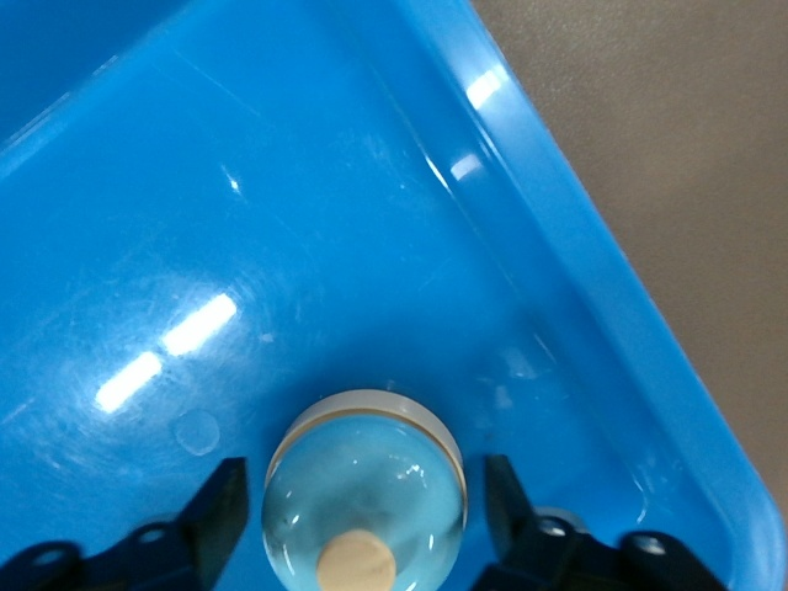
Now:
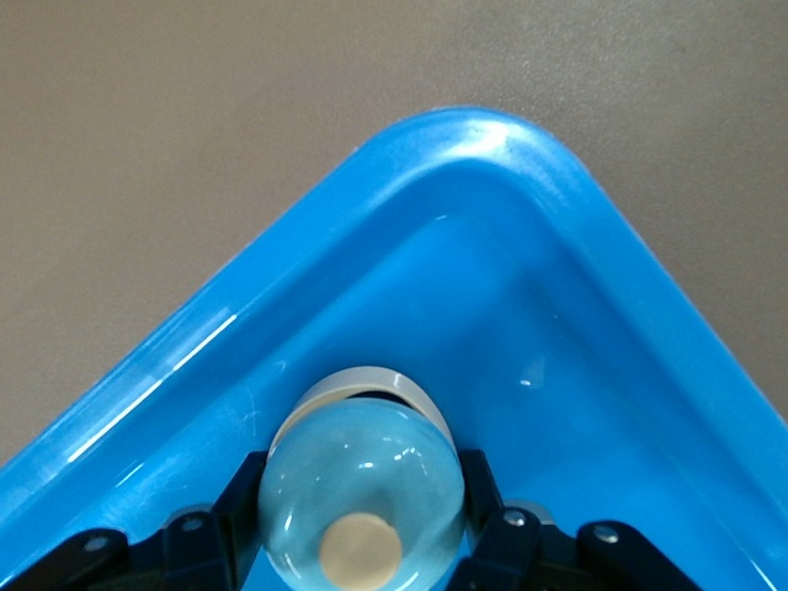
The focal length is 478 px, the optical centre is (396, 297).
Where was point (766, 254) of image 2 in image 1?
[589, 23]
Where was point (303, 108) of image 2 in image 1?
out of view
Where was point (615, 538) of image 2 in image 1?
on the gripper
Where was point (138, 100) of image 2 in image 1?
out of view
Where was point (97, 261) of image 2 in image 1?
out of view
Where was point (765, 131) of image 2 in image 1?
out of view
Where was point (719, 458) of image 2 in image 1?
[502, 188]
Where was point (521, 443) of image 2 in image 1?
[333, 203]
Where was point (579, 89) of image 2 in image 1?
out of view
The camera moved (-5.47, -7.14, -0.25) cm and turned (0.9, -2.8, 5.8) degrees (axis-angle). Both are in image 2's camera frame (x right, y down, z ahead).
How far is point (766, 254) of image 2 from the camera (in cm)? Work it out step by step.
In image 1: (589, 23)
Lens distortion: small
Corrected for the turn = (589, 23) rotated by (-0.9, 2.8, -5.8) degrees = (586, 8)
Shift in y = 8 - 254 = -246 px
Pixels from centre = 8 - 297 = -289 px
Depth = (focal length * move down - pixels from centre * move ahead) / shift = (478 * (-7.14) - (-289) * (-0.25)) / (-246) = (-3412.92 - 72.25) / (-246) = -3485.17 / (-246) = 14.2 cm
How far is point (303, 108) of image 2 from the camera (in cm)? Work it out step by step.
In image 1: out of view, so can't triangulate
Estimated depth ≈ 14.5 cm
